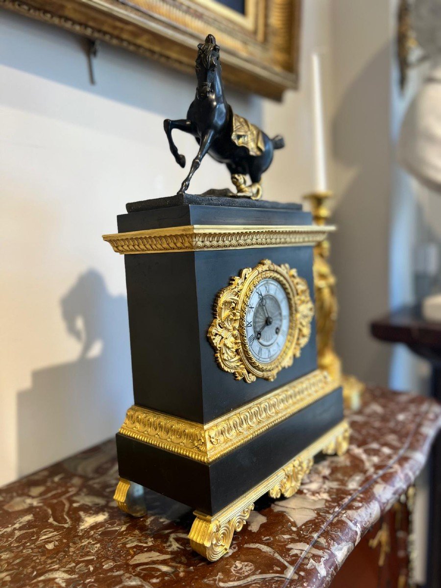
Input: The white candle and the black slate clock case: which is further from the camera?
Output: white candle
Input: How big is the black slate clock case along its longest side, in cm? Number only.
Output: 29.8
Input: Give me the range from the camera to the acanthus scroll ornament at 236,314. (in cm) Number only.
Output: 55.7
Input: Which one is less deep in the scene, the rearing horse figure or the brass candlestick?
Output: rearing horse figure
Input: How long is the roman numeral dial at 267,320 at its longest point, in cm? Number only.
Output: 8.8
Input: How long is the brass candlestick in actual size, in cm? Number only.
Output: 32.3
Input: What's the depth to the roman numeral dial at 267,320, in cm? Number only.
Output: 59.9
